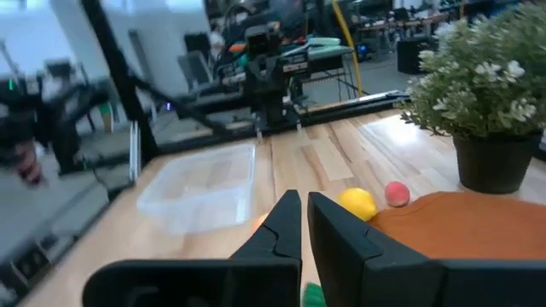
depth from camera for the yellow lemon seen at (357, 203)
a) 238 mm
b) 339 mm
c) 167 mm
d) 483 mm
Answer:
b
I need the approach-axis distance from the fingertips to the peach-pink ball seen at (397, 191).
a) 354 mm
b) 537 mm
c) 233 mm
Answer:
c
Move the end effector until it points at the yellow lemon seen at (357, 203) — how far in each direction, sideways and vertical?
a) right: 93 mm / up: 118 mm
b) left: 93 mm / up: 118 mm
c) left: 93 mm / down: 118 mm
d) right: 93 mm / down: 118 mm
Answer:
d
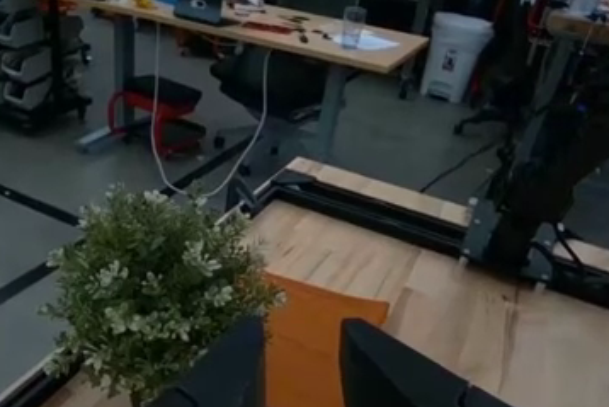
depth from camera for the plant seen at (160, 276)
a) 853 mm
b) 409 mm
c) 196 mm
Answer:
b
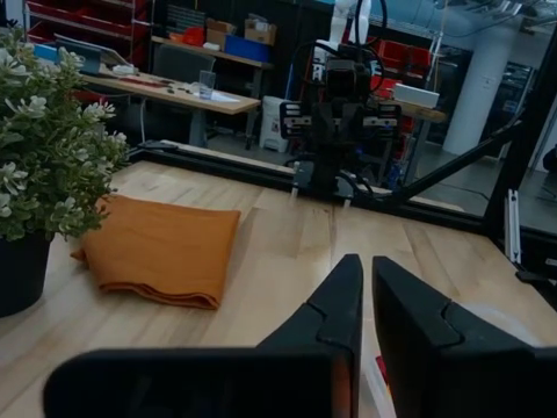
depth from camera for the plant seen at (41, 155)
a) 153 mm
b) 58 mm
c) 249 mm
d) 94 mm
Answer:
c
